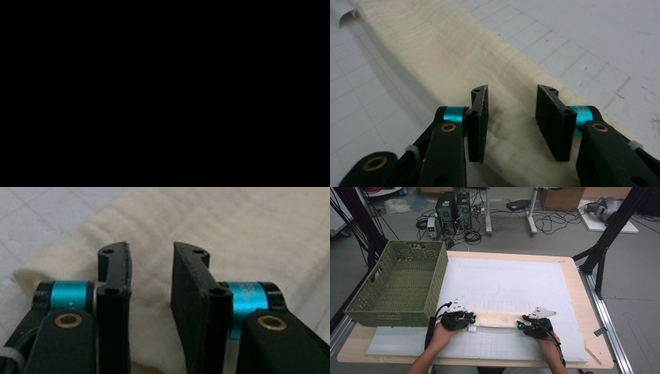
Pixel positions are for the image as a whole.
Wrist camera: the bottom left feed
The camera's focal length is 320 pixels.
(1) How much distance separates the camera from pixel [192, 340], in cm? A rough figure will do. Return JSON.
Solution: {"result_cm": 8}
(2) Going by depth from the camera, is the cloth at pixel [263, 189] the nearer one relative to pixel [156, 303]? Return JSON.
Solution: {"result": false}
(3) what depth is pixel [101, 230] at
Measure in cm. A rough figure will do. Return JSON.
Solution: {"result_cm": 11}
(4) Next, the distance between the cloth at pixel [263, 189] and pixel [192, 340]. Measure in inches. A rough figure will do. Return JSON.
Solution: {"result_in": 4}
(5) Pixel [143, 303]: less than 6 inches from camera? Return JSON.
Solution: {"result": true}
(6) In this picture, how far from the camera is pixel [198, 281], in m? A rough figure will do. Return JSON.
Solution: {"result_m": 0.08}
